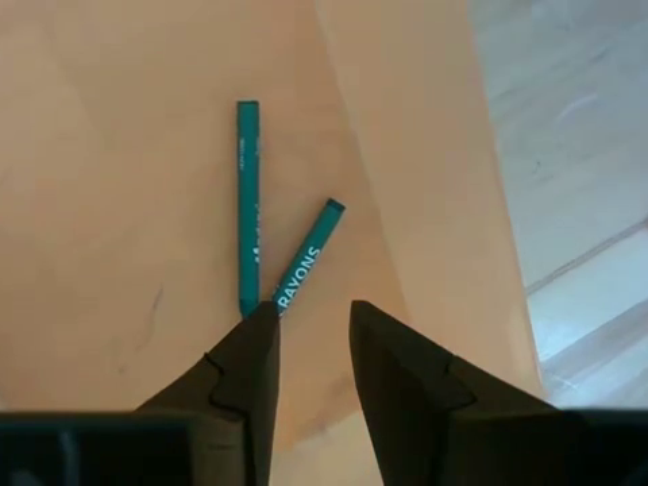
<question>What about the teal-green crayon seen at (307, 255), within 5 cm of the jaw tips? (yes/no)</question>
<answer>No.</answer>
